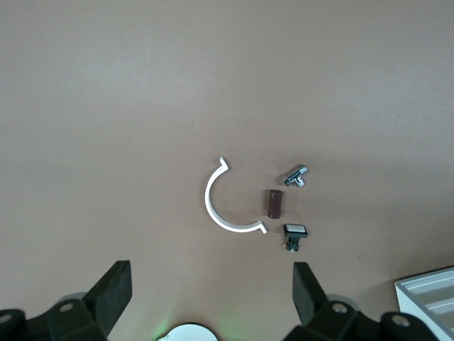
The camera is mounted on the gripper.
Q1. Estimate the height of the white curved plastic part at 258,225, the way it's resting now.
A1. It's 19 millimeters tall.

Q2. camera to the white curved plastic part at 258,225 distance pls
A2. It's about 631 millimeters away.

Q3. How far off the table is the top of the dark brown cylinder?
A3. Its top is 25 millimeters up.

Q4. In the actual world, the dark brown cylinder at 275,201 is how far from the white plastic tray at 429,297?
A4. It comes to 413 millimeters.

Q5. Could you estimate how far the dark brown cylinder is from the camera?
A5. Roughly 610 millimeters.

